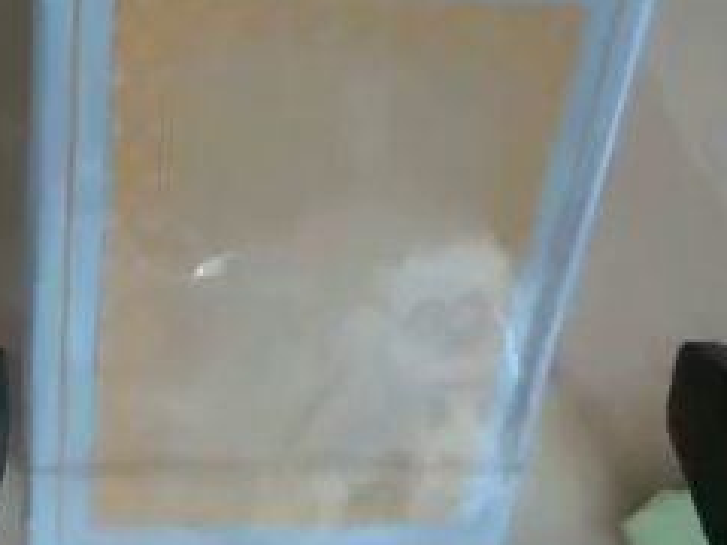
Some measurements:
(1) Next: point <89, 59> or point <607, 310>, which is closer to the camera?
Solution: point <89, 59>
(2) how far away is point <722, 74> from the camera in this shot
Measure in cm. Number only.
Solution: 13.7
(3) What's the depth of the orange-backed card at <325, 219> in this frame (cm)? Number only.
Solution: 11.8
(4) Depth to point <574, 186>, please. Measure in cm. Number only.
Solution: 12.6
